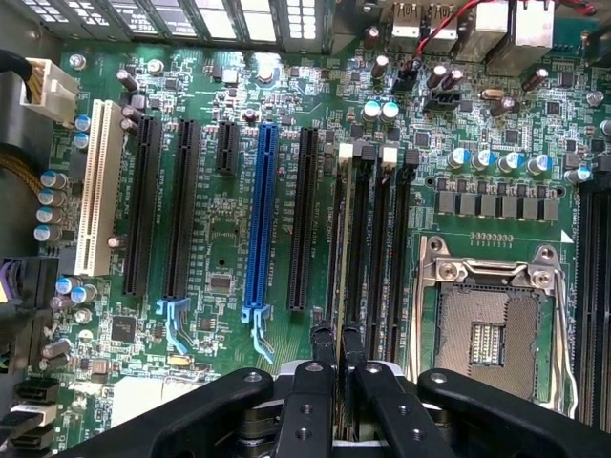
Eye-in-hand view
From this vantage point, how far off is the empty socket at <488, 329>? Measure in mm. approx. 185 mm
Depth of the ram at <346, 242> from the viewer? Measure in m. approx. 0.188 m
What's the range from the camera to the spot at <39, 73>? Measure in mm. approx. 170 mm
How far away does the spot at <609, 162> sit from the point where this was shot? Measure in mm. approx. 184 mm
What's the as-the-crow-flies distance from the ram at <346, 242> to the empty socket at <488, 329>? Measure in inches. approx. 3.2 in
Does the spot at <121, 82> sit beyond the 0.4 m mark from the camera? no
